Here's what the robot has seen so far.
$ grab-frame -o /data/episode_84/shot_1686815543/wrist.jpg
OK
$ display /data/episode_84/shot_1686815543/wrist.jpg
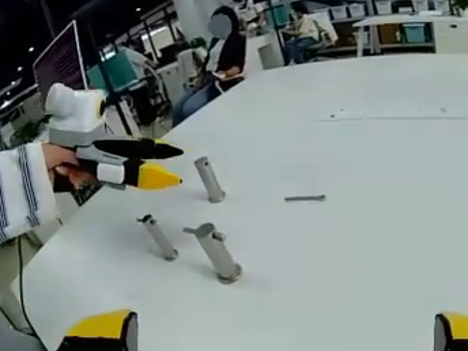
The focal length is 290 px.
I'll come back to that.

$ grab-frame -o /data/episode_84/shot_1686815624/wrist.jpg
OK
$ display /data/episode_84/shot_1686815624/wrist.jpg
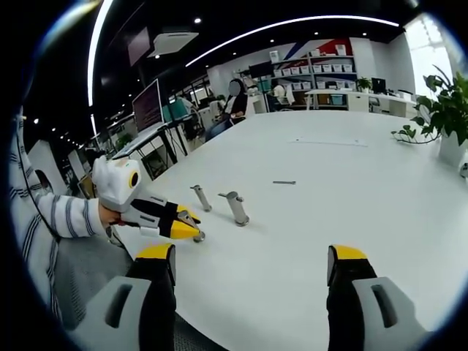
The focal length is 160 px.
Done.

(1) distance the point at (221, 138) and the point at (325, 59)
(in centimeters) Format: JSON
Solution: {"estimate_cm": 510.4}
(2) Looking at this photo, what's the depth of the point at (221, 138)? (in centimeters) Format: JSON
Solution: {"estimate_cm": 78.5}
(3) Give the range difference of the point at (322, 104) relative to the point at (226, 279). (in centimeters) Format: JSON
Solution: {"estimate_cm": 395.2}
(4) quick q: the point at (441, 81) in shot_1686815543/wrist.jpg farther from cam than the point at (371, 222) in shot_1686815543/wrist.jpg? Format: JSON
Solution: {"estimate": true}
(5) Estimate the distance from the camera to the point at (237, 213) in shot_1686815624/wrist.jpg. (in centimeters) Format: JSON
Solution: {"estimate_cm": 25.6}
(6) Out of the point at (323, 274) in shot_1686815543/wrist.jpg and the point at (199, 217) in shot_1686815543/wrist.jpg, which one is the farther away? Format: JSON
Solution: {"estimate": "point at (199, 217) in shot_1686815543/wrist.jpg"}
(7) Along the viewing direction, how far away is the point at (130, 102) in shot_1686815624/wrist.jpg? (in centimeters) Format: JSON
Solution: {"estimate_cm": 392.5}
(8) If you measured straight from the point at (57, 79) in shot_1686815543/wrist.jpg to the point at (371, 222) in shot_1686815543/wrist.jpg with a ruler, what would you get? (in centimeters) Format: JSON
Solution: {"estimate_cm": 88.6}
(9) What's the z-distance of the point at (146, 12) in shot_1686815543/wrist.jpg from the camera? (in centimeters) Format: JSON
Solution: {"estimate_cm": 550.3}
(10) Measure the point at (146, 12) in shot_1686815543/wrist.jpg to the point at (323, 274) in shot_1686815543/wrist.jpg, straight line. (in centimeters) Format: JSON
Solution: {"estimate_cm": 677.0}
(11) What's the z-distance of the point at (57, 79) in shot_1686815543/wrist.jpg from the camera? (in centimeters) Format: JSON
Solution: {"estimate_cm": 72.3}
